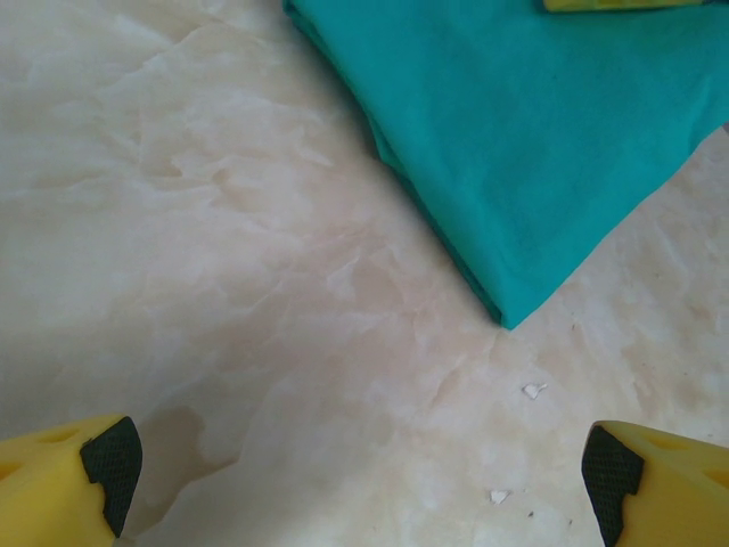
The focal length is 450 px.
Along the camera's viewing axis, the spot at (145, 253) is 160 millimeters out.
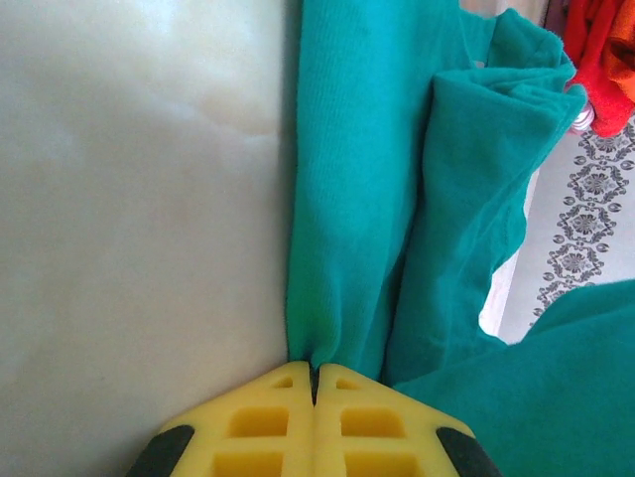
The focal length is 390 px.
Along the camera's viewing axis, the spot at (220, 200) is 65 millimeters out.
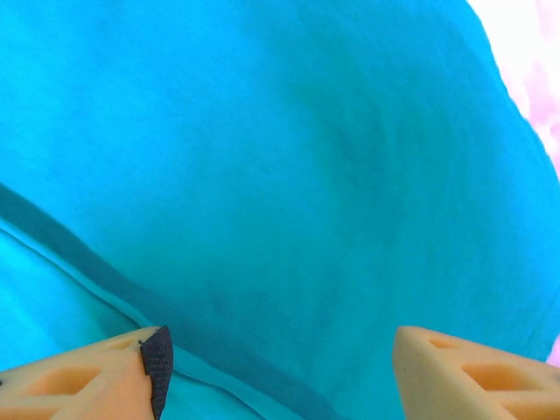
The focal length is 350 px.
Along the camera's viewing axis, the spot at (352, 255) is 134 millimeters out.
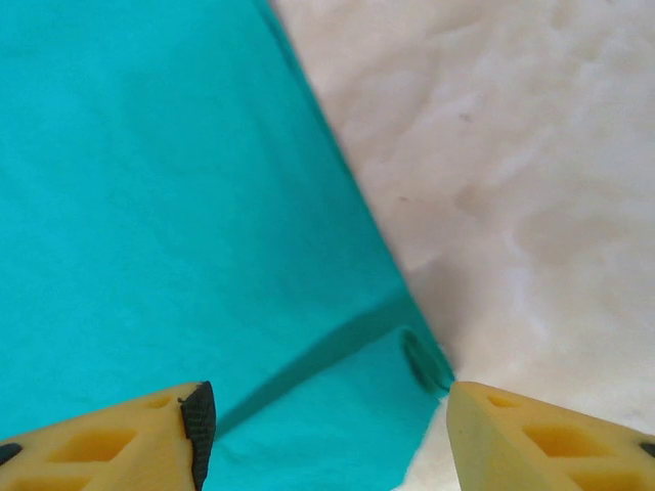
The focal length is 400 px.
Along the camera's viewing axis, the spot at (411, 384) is 138 millimeters out.
